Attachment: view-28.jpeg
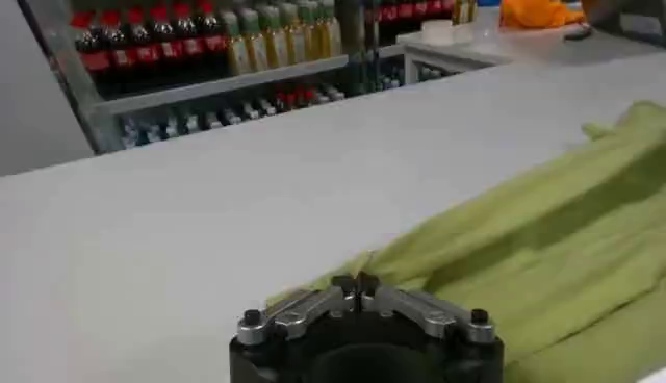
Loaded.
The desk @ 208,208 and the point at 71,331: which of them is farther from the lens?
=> the desk @ 208,208
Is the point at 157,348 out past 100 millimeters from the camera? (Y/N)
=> Y
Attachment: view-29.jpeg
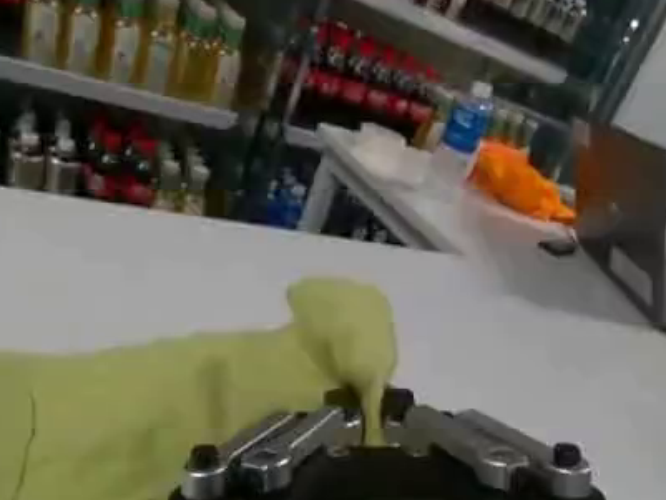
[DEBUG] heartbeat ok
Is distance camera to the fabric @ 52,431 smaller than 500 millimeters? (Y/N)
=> Y
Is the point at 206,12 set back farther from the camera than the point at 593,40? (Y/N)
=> N
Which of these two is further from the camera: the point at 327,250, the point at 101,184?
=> the point at 101,184
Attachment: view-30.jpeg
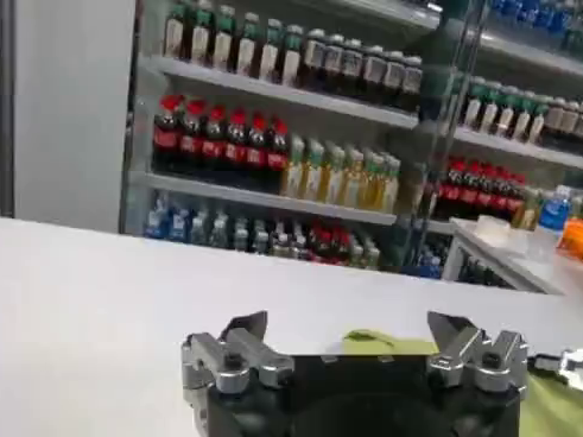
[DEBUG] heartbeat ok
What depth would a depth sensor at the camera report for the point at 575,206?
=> roughly 1551 millimeters
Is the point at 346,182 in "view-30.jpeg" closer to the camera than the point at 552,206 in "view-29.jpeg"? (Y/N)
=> N
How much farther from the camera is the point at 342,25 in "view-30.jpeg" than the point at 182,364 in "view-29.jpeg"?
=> 1184 millimeters
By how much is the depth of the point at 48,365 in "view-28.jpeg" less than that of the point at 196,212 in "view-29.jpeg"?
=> 1091 millimeters
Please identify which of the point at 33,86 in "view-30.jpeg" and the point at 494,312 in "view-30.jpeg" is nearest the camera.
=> the point at 494,312 in "view-30.jpeg"
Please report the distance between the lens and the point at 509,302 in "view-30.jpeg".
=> roughly 677 millimeters
